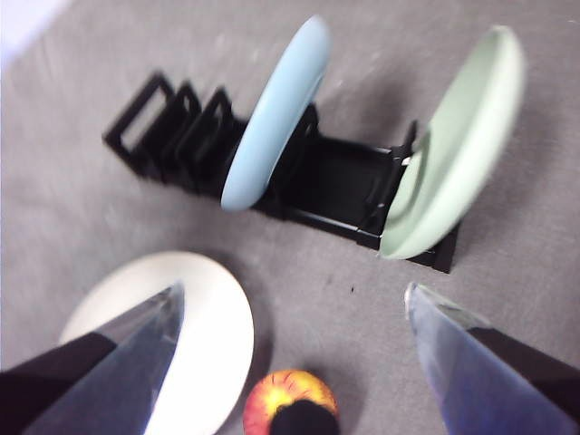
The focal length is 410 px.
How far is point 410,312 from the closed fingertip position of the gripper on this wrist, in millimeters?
37

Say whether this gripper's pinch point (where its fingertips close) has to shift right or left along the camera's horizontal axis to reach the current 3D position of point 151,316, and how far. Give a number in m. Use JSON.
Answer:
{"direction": "left", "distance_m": 0.037}

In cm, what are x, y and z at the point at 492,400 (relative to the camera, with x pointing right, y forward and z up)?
(4.2, 8.9, -4.0)

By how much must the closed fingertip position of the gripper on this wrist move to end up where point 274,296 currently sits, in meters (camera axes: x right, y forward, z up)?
(-0.023, 0.282, -0.056)

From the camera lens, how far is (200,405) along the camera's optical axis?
373 millimetres

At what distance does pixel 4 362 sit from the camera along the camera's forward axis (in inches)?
17.69

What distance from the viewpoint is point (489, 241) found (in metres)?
0.39

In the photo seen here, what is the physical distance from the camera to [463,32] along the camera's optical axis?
543mm

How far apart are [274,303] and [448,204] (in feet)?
0.71

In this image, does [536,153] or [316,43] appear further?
[536,153]

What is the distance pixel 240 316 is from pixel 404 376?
15.7 centimetres

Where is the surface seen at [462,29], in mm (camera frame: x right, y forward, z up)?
(220, 547, 249)

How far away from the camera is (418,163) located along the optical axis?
1.393ft

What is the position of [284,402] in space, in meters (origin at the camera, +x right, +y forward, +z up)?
(-0.010, 0.307, -0.140)

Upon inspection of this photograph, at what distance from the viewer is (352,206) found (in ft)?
1.45

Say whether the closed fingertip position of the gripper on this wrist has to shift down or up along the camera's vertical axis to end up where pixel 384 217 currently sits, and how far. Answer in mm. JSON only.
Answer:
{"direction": "up", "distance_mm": 24}

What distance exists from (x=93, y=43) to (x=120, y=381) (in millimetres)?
799

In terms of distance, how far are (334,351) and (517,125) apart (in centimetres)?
31.5

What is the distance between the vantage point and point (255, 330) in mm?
404

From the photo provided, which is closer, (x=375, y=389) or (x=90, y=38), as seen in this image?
(x=375, y=389)

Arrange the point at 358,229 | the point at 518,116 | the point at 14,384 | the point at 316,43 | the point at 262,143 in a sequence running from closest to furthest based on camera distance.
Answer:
the point at 14,384 < the point at 262,143 < the point at 316,43 < the point at 358,229 < the point at 518,116

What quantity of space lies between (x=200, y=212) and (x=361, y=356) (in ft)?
0.82

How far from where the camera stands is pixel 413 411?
339 millimetres

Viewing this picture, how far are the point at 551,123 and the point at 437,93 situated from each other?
0.421 ft

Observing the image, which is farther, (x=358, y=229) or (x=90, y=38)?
(x=90, y=38)

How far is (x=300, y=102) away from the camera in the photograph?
1.060 ft

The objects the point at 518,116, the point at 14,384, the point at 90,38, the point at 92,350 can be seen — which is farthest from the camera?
the point at 90,38
